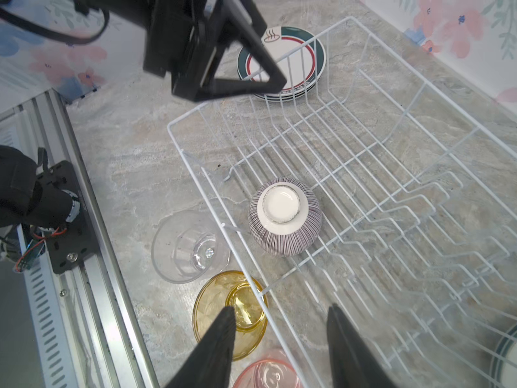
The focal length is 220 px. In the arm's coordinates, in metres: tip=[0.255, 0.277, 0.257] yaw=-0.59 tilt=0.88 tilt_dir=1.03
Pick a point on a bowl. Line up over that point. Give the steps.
Bowl: pixel (285, 213)
Where the gripper would land: (289, 301)
Offset right in the picture ≈ -0.001 m
Offset up in the picture ≈ 0.098 m
Picture right, in the arm's axes = (cos(yaw), sin(yaw)) = (cos(-0.59), sin(-0.59)) = (0.831, -0.556)
Picture up, in the arm's axes = (-sin(yaw), cos(yaw)) = (0.556, 0.831)
Move = offset right × picture right + offset up × picture up = -0.001 × (0.831, -0.556) + 0.098 × (0.556, 0.831) = (0.054, 0.082) m
Goal = tip + move = (0.255, 0.277) + (0.054, 0.082) = (0.309, 0.359) m
Length of the move = √(0.054² + 0.082²) = 0.098 m
Lined up to begin with (within 0.02 m)? 0.098 ≥ 0.02, so no
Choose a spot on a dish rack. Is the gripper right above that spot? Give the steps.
Dish rack: pixel (457, 247)
Where the gripper would land: (289, 301)
Offset right in the picture ≈ 0.256 m
Offset up in the picture ≈ 0.067 m
Picture right, in the arm's axes = (cos(yaw), sin(yaw)) = (cos(-0.59), sin(-0.59)) = (0.831, -0.556)
Picture up, in the arm's axes = (-sin(yaw), cos(yaw)) = (0.556, 0.831)
Move = offset right × picture right + offset up × picture up = 0.256 × (0.831, -0.556) + 0.067 × (0.556, 0.831) = (0.250, -0.087) m
Goal = tip + move = (0.255, 0.277) + (0.250, -0.087) = (0.505, 0.190) m
Length of the move = √(0.250² + (-0.087)²) = 0.265 m
Lined up (within 0.02 m)? 0.265 ≥ 0.02, so no
